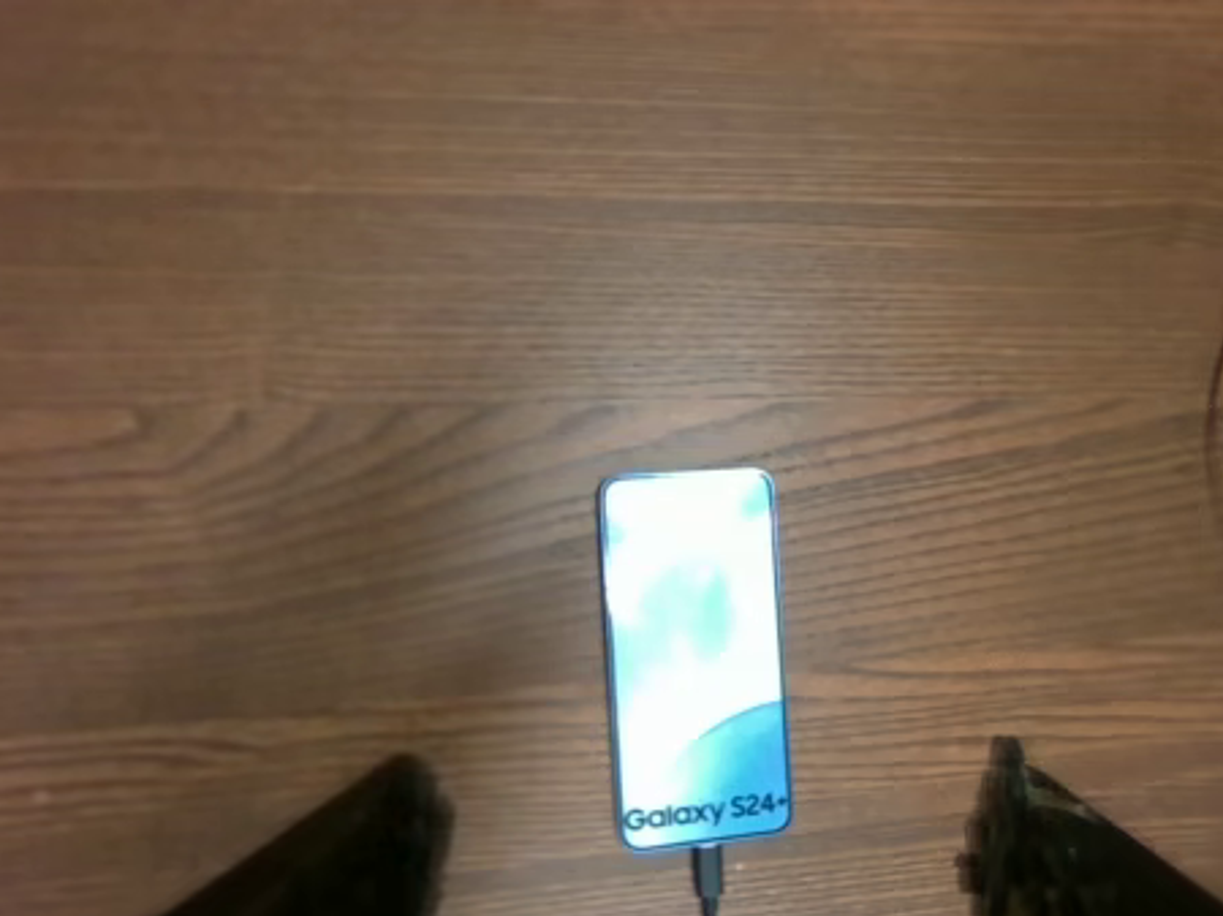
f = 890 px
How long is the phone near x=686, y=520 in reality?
15.7 centimetres
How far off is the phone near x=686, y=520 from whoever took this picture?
37.8 centimetres
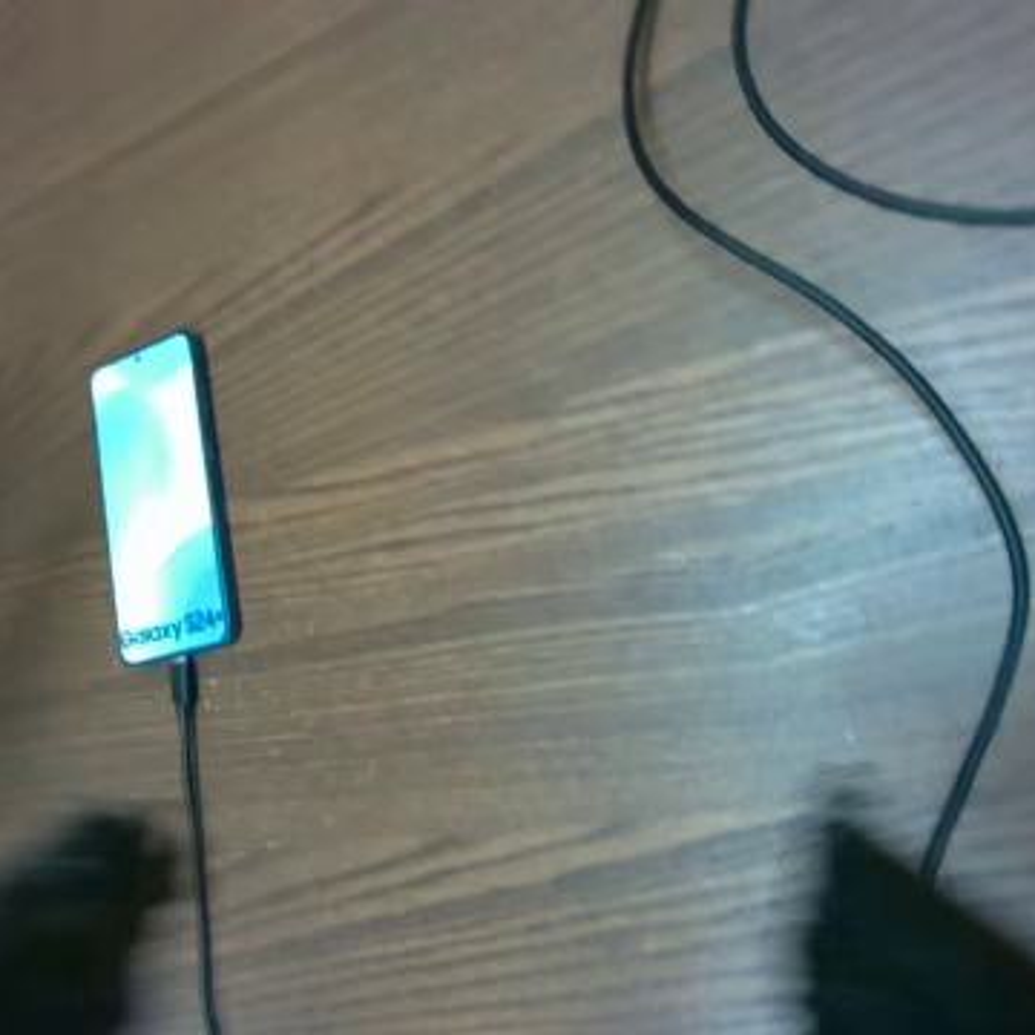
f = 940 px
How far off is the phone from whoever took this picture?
46.6 centimetres
